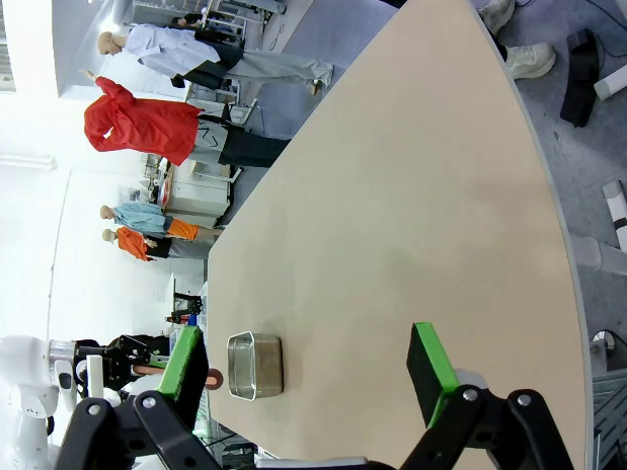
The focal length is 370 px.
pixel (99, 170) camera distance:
14 ft
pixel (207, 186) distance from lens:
15 ft
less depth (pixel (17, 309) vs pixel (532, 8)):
Pixel (532, 8)
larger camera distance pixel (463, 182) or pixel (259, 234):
Pixel (259, 234)
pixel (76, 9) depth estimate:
10 ft
